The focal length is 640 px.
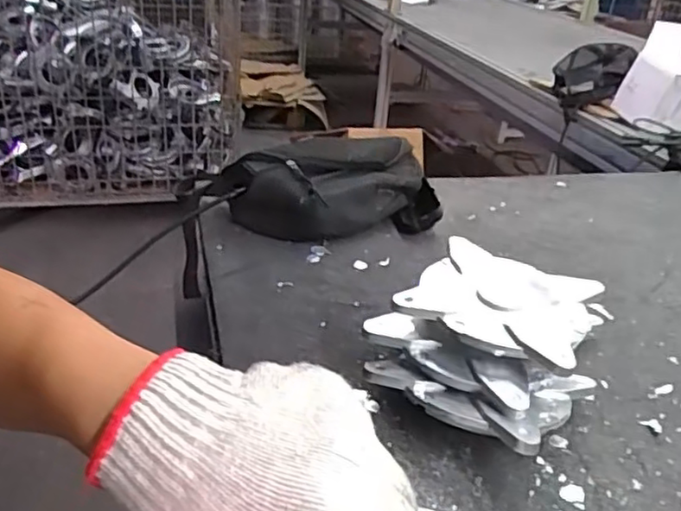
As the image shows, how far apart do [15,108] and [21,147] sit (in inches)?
4.74

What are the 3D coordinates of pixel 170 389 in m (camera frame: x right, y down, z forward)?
(-0.071, 0.056, 0.268)

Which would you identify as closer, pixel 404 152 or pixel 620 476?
pixel 620 476

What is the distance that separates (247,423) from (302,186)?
499 mm

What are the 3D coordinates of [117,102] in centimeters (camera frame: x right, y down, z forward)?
(-68.5, -47.0, 197.4)

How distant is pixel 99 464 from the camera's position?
25.8 cm

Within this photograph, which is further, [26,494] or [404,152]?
[26,494]

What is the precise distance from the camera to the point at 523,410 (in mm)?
458

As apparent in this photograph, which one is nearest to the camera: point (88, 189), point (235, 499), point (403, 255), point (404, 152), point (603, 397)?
point (235, 499)

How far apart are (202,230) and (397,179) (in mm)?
247

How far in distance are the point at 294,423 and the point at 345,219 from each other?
1.642ft

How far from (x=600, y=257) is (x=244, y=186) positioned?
0.431m

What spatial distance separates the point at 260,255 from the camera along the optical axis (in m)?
0.709

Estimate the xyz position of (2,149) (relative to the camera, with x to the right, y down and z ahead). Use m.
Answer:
(-1.012, -0.317, 1.925)

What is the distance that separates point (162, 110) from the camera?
202.5 centimetres

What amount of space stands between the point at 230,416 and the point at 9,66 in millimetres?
1893

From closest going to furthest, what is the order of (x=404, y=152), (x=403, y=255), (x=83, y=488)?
(x=403, y=255), (x=404, y=152), (x=83, y=488)

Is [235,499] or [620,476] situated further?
[620,476]

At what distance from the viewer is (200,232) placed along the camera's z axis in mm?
738

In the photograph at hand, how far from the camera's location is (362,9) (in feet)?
8.170

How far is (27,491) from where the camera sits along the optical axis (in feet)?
3.950

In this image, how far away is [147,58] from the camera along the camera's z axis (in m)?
2.011

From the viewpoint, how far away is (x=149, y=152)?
204.9cm
